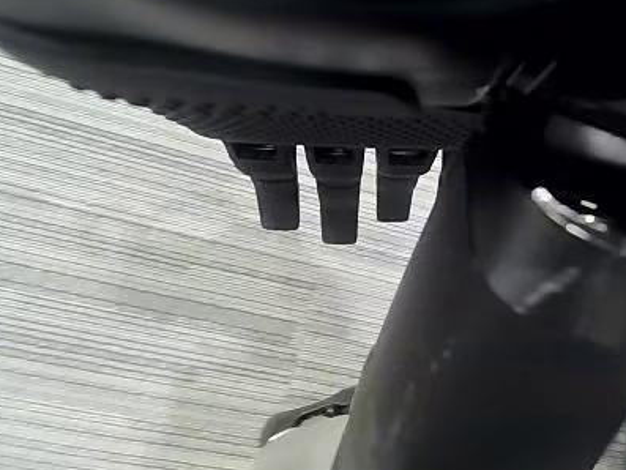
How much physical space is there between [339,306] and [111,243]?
281mm

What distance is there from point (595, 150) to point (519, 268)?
0.02 meters

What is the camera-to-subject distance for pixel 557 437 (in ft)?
0.23

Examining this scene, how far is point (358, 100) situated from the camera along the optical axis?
67 millimetres

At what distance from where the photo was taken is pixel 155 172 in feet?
2.11

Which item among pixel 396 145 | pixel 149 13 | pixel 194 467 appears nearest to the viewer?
pixel 149 13

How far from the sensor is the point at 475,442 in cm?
7.7

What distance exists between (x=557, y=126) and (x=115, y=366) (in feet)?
1.93

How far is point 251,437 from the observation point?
565 millimetres

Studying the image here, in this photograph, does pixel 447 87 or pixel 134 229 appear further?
pixel 134 229

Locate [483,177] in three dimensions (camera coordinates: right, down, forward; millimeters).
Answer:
(24, -8, 66)

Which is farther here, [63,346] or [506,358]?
[63,346]

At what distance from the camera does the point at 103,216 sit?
0.62 metres

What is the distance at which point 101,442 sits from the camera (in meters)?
0.55

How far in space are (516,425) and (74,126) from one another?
0.68 meters

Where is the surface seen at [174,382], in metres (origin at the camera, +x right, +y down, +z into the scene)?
(-0.152, 0.166, 0.573)

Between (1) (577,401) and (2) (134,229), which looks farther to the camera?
(2) (134,229)

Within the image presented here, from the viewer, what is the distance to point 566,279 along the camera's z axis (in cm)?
6.0

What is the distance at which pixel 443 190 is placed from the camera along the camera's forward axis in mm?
74

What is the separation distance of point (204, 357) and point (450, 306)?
0.55 metres

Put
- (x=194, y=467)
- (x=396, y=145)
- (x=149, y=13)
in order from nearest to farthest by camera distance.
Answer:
(x=149, y=13) → (x=396, y=145) → (x=194, y=467)

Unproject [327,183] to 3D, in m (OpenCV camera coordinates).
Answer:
(0.005, -0.017, 0.163)
